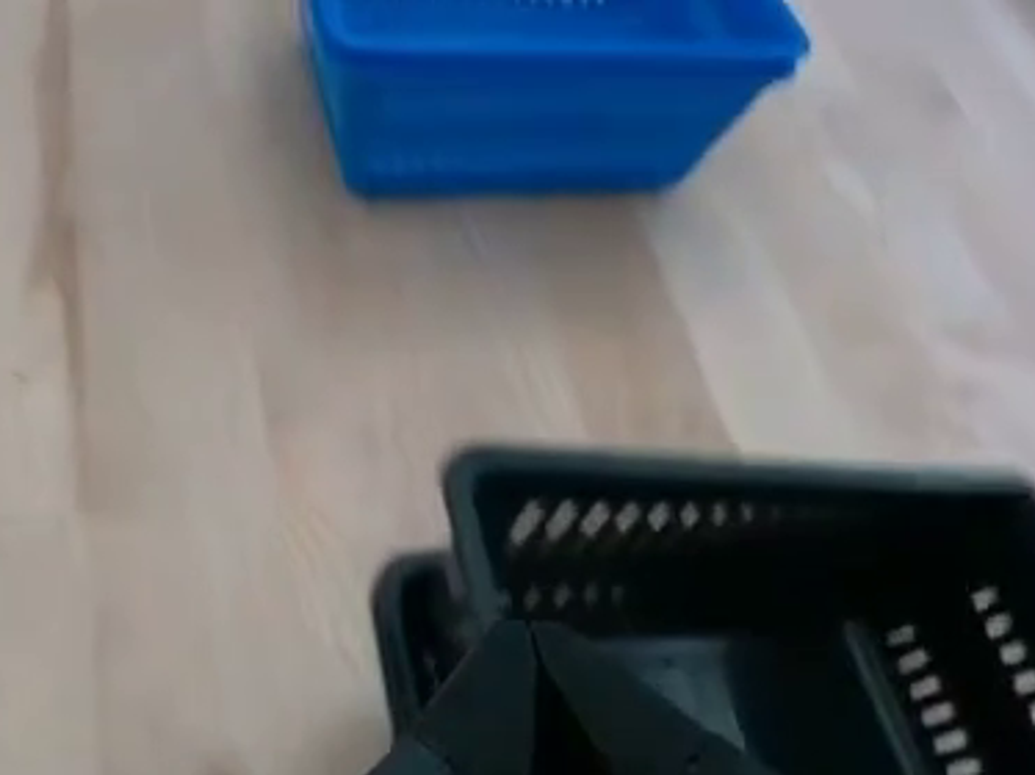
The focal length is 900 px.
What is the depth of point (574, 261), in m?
0.29
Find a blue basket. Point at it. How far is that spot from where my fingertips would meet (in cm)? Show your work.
Where the fingertips would meet: at (524, 656), depth ≈ 10.9 cm
Blue basket: at (493, 95), depth ≈ 25.2 cm
Ahead = object depth − fingertip depth = 25.2 − 10.9 = 14.3 cm
Right of the fingertips ≈ 0.5 cm
Down from the fingertips ≈ -13.3 cm
Total distance = √(ahead² + right² + down²) = √(14.3² + 0.5² + (-13.3)²) = 19.5 cm
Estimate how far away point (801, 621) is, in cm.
22.3
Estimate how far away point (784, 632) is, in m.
0.22
